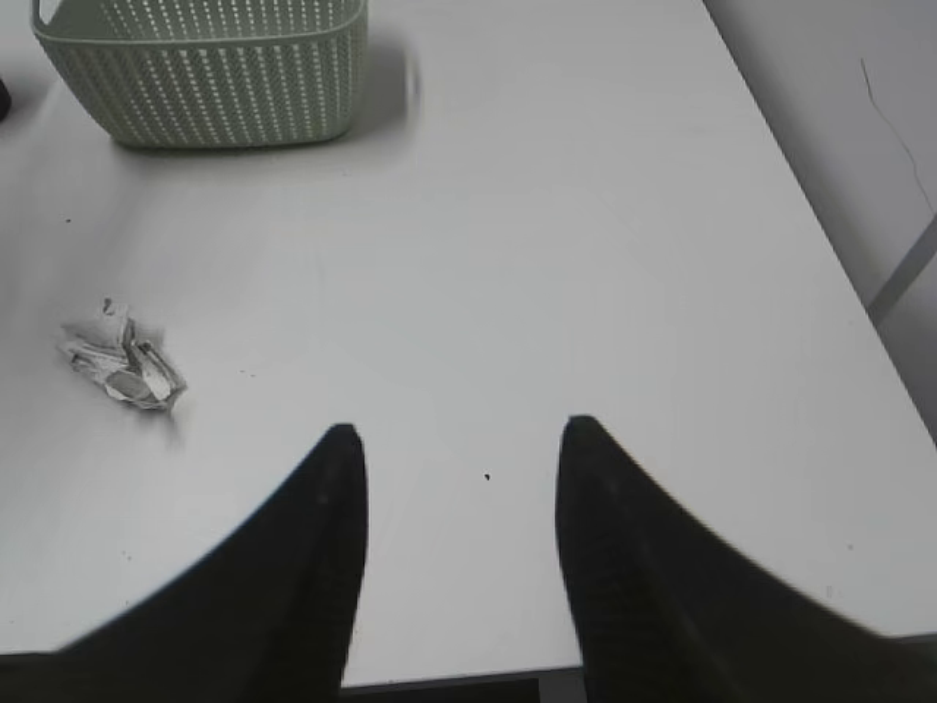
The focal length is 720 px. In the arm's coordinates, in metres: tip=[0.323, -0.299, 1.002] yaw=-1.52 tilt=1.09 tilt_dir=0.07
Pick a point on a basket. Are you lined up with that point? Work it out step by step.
Basket: at (170, 73)
Spot straight below the gripper: below the image
Error right in the image ≈ -0.181 m
Error up in the image ≈ 0.345 m
Image right, in the arm's axes = (cos(yaw), sin(yaw)) = (cos(-1.52), sin(-1.52)) = (0.051, -0.999)
Image up, in the arm's axes = (-sin(yaw), cos(yaw)) = (0.999, 0.051)
Move = error right · image right + error up · image up = -0.181 · (0.051, -0.999) + 0.345 · (0.999, 0.051) = (0.335, 0.198) m
Goal = tip + move = (0.323, -0.299) + (0.335, 0.198) = (0.658, -0.101) m
Length of the move = √(0.335² + 0.198²) = 0.389 m
Lined up (within 0.02 m)? 0.389 ≥ 0.02, so no
